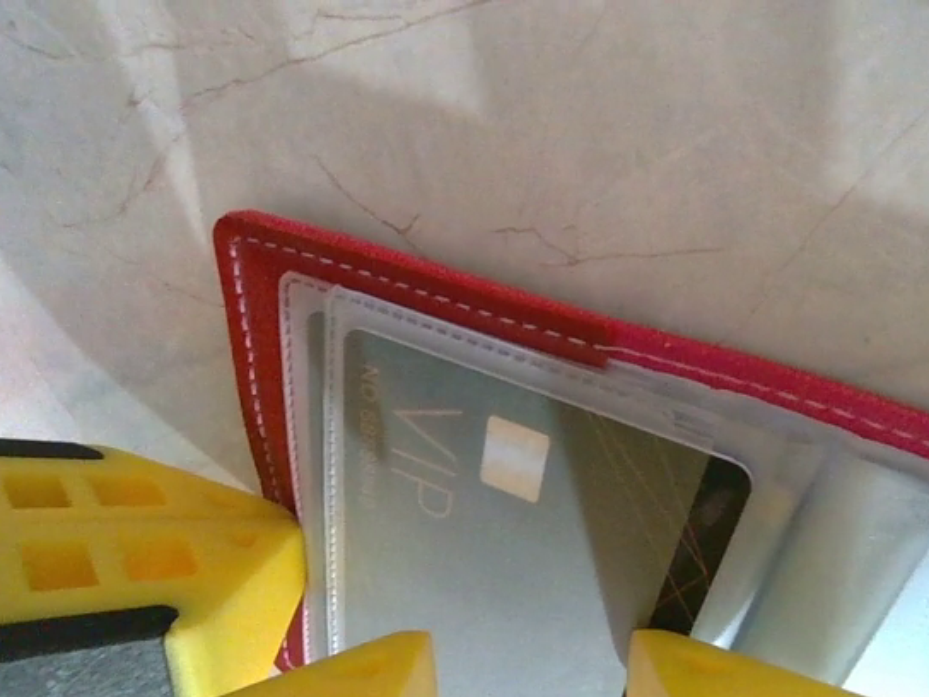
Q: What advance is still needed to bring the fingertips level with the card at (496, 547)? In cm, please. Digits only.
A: 1.1
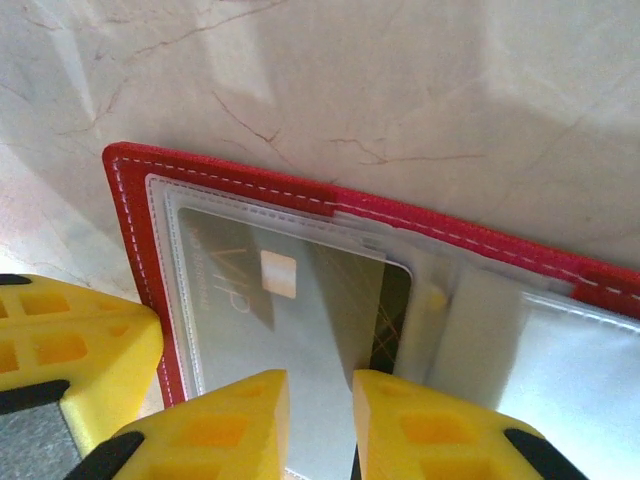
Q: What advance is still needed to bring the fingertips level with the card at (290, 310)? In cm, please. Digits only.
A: 0.9
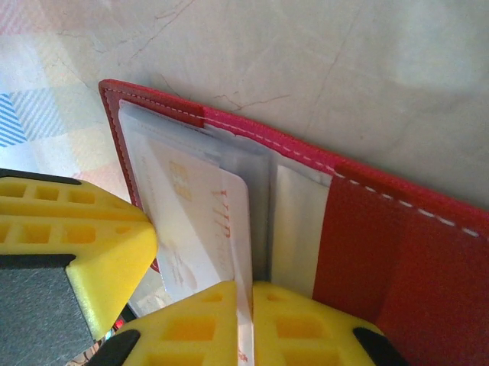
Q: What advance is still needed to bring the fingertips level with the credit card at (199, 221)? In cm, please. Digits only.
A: 1.1
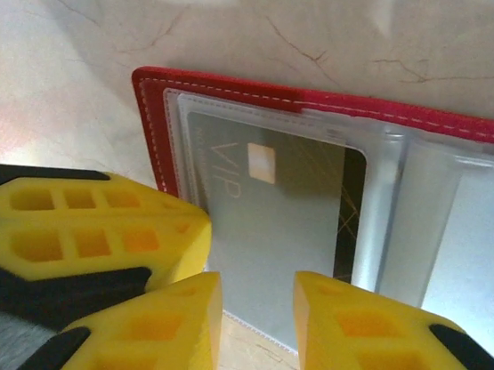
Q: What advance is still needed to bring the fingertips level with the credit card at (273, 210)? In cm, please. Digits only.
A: 1.5
